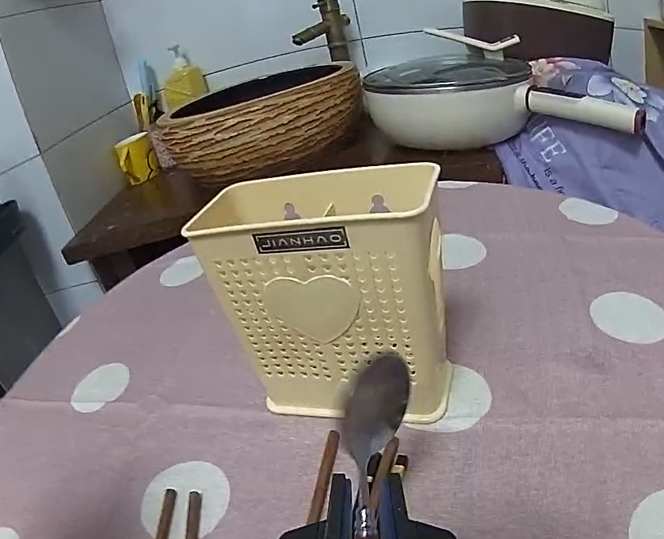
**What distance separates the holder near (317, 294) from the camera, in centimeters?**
27.2

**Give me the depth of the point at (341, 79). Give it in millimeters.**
790

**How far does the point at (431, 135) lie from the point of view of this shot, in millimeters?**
721

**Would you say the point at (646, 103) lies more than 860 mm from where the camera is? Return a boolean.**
false

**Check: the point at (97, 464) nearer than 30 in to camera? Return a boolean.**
true

